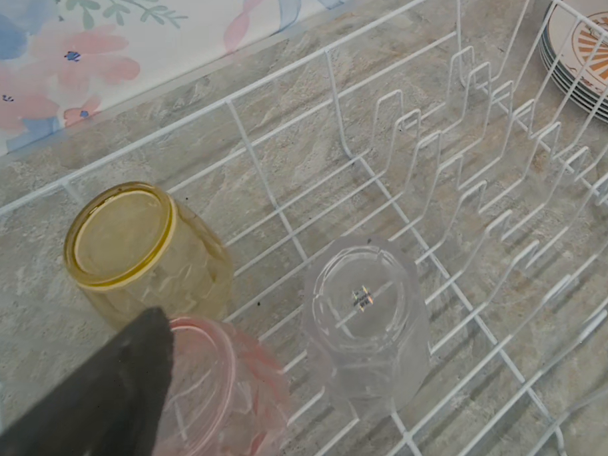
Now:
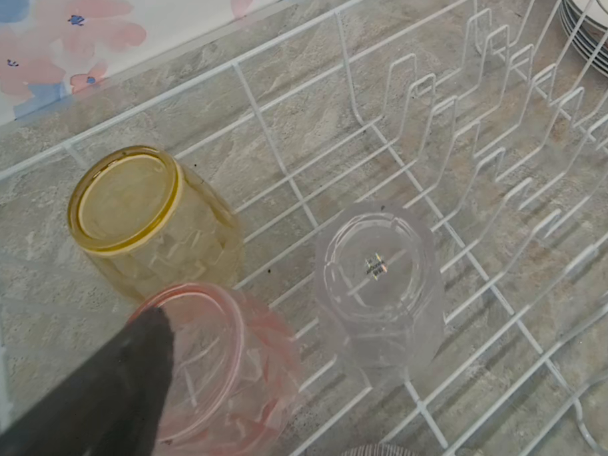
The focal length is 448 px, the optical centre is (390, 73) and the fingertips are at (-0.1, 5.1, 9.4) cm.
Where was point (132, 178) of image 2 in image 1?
[127, 213]
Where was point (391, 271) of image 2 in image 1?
[377, 303]
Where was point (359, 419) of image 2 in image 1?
[346, 452]
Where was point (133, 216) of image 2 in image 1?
[127, 251]
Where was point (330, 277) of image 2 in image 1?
[318, 309]
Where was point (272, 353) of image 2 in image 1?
[262, 386]
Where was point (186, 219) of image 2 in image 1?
[178, 253]
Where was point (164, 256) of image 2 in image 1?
[156, 289]
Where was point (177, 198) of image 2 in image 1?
[171, 233]
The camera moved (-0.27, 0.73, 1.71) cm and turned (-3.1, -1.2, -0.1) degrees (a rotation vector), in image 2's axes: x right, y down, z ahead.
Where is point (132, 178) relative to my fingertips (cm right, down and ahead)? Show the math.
In image 1: (127, 213)
Lens distortion: small
With the camera's turn undone = (127, 213) rotated by (3.1, 1.2, 0.1) degrees = (143, 185)
Shift in x = 143 - 132 = 11 px
Pixels from centre = 143 - 390 = -247 px
Depth = (focal length * move right - pixels from centre * move ahead) / shift = (448 * (-0.27) - (-247) * 1.71) / 11 = (-120.96 - (-422.37)) / 11 = 301.41 / 11 = 27.4 cm
Right of the camera ≈ -15.8 cm
Down from the camera ≈ 6.0 cm
Offset = (right, down, depth) - fingertips = (-15.8, 6.0, 27.4) - (-0.1, 5.1, 9.4) = (-15.7, 0.9, 18.0) cm
If I closed now, would that point be between the fingertips? no
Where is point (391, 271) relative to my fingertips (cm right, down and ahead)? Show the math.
In image 1: (377, 303)
Lens distortion: small
With the camera's turn undone = (377, 303) rotated by (3.1, 1.2, 0.1) degrees = (386, 273)
Shift in x = 386 - 391 = -5 px, too small to triangulate
Depth ≈ 23.4 cm
Right of the camera ≈ 0.0 cm
Down from the camera ≈ 9.6 cm
Offset = (right, down, depth) - fingertips = (0.0, 9.6, 23.4) - (-0.1, 5.1, 9.4) = (0.1, 4.5, 14.0) cm
If I closed now, would that point be between the fingertips? no
